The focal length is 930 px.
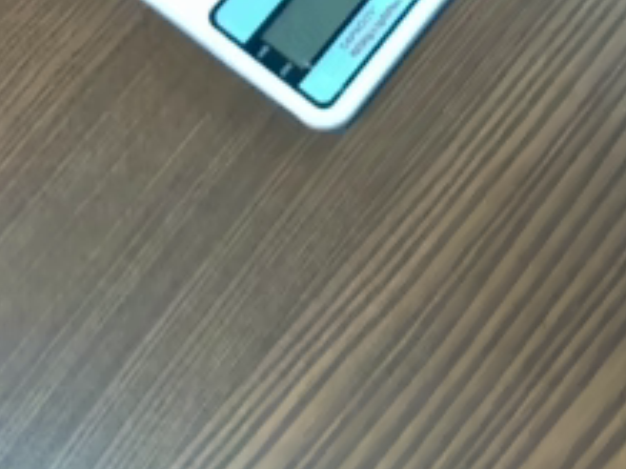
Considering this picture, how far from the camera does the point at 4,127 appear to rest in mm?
358

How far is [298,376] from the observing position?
0.334 meters

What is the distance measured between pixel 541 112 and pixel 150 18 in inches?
5.98

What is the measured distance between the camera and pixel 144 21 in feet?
1.174

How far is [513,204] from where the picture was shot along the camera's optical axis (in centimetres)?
33.4

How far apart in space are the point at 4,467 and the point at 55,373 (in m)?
0.035

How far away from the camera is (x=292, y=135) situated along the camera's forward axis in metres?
0.346

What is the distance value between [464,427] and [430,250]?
2.49 inches

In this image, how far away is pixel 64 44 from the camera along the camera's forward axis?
360 mm

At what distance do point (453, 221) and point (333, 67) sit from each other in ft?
0.231

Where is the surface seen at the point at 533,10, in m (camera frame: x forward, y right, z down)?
(0.343, 0.084, -0.086)

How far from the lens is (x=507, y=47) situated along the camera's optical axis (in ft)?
1.121

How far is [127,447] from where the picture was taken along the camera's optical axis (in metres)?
0.337

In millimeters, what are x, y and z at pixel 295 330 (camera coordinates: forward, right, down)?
(336, -5, 33)

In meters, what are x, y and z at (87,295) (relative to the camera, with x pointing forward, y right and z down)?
(0.346, -0.078, 0.021)

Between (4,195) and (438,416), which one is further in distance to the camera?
(4,195)

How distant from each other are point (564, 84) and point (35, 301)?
0.207 metres

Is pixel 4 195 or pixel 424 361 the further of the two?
pixel 4 195

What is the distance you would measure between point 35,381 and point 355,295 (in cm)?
11.5

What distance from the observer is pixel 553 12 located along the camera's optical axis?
341 millimetres
